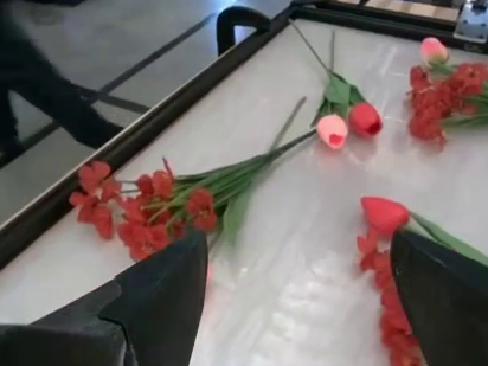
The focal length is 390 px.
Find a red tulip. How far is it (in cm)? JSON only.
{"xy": [364, 119], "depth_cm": 43.8}
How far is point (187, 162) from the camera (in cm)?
42.1
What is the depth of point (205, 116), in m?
0.48
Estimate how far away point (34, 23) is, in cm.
261.5
